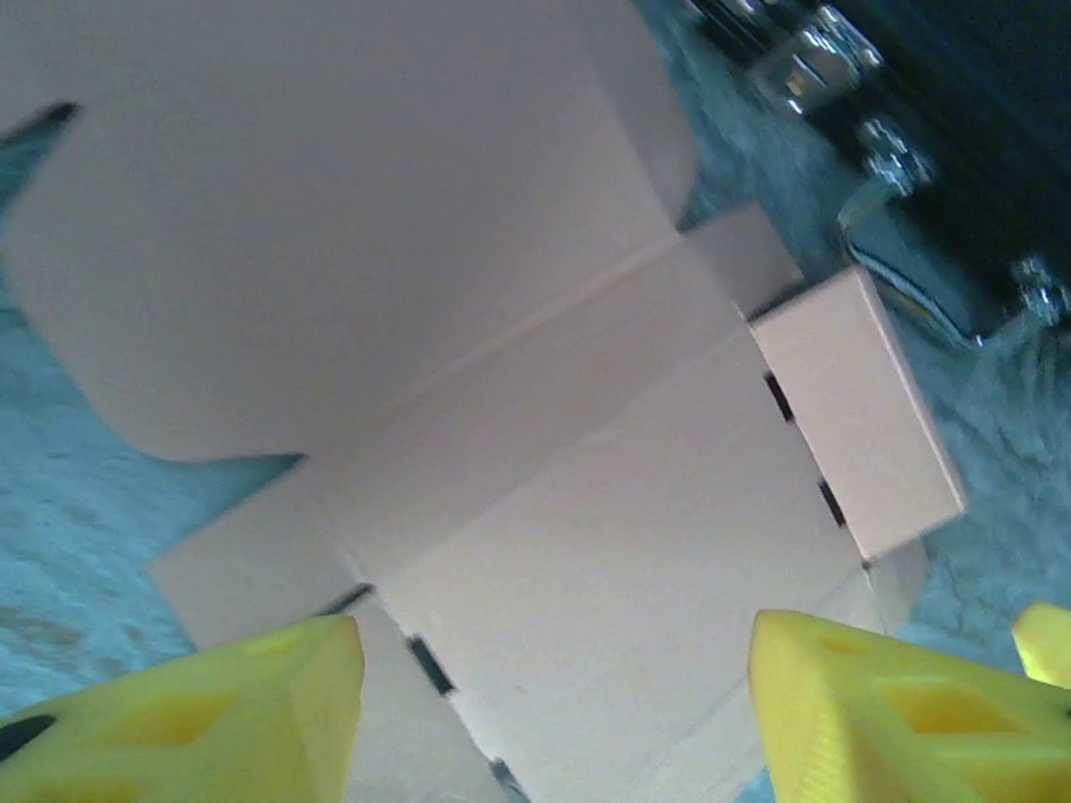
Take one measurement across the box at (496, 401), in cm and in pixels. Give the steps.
True size ≈ 25.8 cm
Endpoints: (92, 401), (921, 401)
Apparent size = 921 − 92 = 829 px
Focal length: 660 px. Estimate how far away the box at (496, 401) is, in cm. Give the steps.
Distance from the camera = focal length × true size ÷ apparent size = 660 × 25.8 ÷ 829 = 20.5 cm
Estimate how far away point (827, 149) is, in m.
0.266
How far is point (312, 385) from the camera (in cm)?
18.6
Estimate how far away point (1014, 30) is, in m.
0.213
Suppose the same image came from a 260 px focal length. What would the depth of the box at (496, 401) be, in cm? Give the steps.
Distance from the camera = focal length × true size ÷ apparent size = 260 × 25.8 ÷ 829 = 8.1 cm
